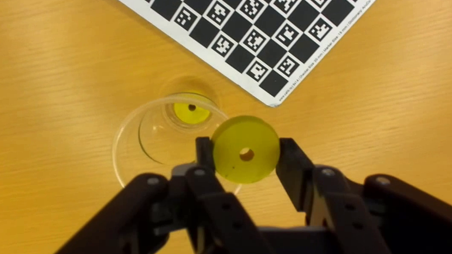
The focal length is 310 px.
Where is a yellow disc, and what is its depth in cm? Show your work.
Pixel: (241, 132)
Edge pixels: (242, 115), (250, 183)
Size in pixels = √((250 − 242)² + (183 − 115)²) = 68 px
Actual size ≈ 3.7 cm
Distance from the camera = focal length × actual size / size in pixels = 310 × 3.7 / 68 = 16.9 cm
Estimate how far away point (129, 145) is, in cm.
34.1
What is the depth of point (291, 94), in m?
0.304
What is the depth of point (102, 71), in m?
0.310
